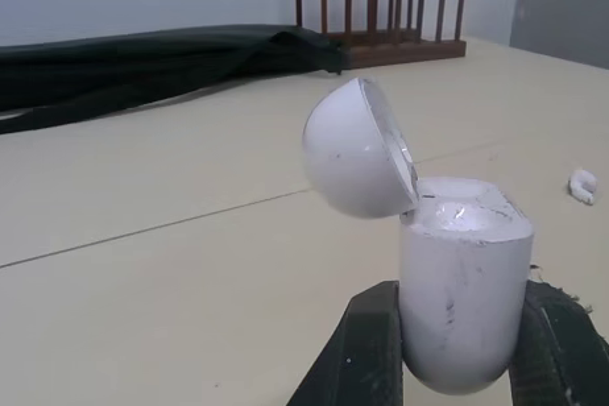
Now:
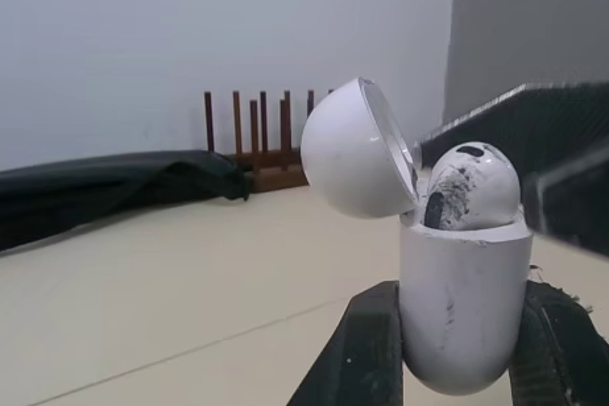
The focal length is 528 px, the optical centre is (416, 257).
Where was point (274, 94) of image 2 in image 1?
out of view
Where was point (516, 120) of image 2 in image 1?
moved
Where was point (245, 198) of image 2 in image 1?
[339, 74]
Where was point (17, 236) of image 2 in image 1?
[154, 93]
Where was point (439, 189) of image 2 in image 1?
moved
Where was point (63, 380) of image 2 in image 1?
[237, 196]
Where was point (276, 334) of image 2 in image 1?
hidden
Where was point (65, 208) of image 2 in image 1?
[188, 71]
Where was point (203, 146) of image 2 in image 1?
[292, 21]
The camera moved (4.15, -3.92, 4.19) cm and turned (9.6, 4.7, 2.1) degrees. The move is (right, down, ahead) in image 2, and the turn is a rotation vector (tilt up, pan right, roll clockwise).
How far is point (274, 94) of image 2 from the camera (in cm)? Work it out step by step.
Match in image 1: out of view, so can't triangulate
Depth by eye ≈ 68.5 cm
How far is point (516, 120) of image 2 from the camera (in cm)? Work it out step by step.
Match in image 1: it moved, so can't triangulate
Depth by eye ≈ 10.2 cm
